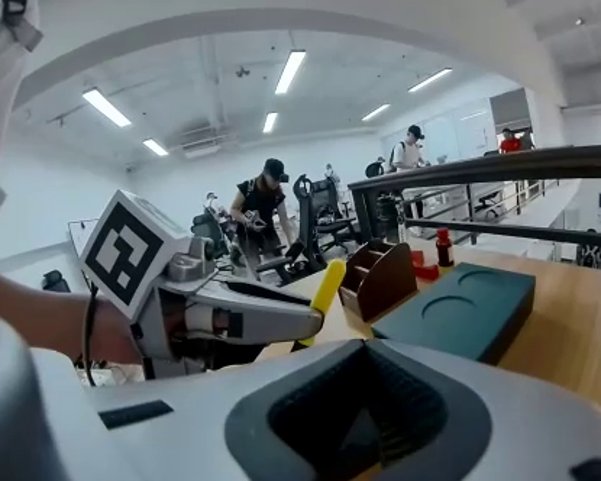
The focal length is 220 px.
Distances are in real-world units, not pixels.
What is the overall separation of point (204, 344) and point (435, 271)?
493 millimetres

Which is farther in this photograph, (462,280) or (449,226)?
(449,226)

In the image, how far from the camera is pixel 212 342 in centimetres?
18.6

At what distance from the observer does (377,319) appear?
407 millimetres

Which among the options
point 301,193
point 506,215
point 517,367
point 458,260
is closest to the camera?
point 517,367

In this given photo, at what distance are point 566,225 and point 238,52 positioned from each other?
751.8cm

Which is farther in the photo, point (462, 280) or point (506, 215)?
point (506, 215)

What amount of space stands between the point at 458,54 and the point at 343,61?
9.775 ft

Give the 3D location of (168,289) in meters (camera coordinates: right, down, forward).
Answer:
(-0.092, 0.033, 0.147)

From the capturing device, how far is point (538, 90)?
1969 millimetres

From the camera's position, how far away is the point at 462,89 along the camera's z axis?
3562 millimetres

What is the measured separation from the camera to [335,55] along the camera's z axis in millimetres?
3535

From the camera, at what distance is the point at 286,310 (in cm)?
17.1

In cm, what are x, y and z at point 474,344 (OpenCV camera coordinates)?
(19.0, 12.4, 18.3)

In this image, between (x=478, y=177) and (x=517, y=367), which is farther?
(x=478, y=177)

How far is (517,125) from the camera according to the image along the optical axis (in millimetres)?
2808

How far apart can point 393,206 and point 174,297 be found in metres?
0.636

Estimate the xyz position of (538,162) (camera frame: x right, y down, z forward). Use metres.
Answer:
(0.594, -0.206, 0.327)

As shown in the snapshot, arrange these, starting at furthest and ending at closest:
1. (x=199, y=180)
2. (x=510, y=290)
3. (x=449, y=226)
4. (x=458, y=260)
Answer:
(x=199, y=180) > (x=449, y=226) > (x=458, y=260) > (x=510, y=290)

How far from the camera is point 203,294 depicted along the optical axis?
0.161m

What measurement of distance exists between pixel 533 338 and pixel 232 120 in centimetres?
665.9

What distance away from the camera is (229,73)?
3562 millimetres

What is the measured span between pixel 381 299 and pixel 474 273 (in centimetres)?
19.1
